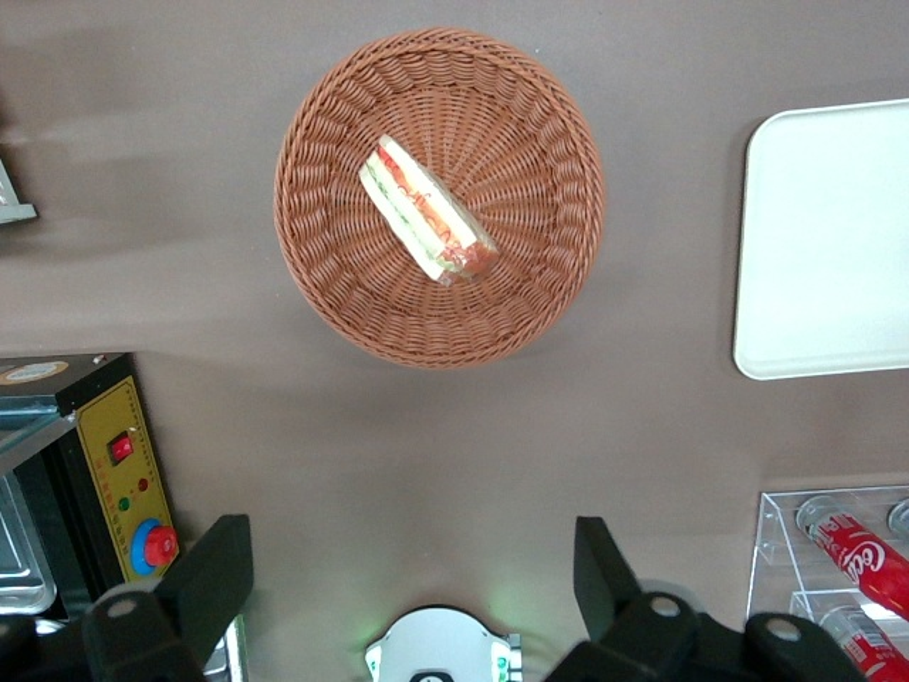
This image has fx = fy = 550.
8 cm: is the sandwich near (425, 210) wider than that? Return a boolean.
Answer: false
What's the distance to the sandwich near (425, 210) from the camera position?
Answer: 44.5 cm
